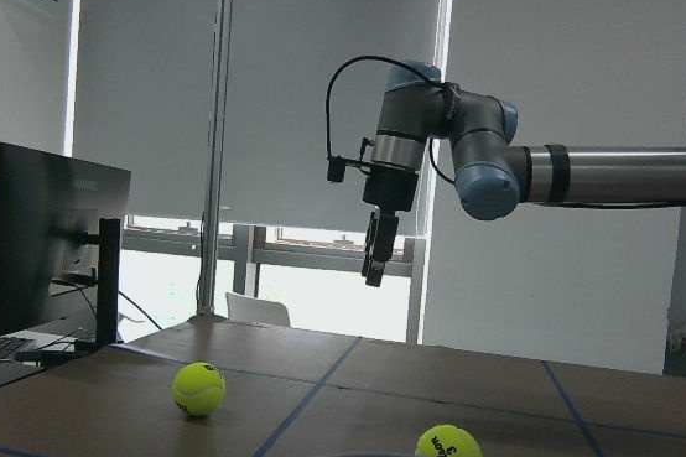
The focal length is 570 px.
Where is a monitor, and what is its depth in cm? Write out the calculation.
Pixel: (55, 218)
Edge pixels: (44, 324), (59, 155)
Apparent span = √((59 - 44)² + (324 - 155)²) = 170 px
Physical span ≈ 31.5 cm
Distance from the camera = focal length · physical span / apparent span = 570 · 31.5 / 170 = 105.6 cm
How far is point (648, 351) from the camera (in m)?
2.426
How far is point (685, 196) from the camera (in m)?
0.743
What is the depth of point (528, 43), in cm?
243.7
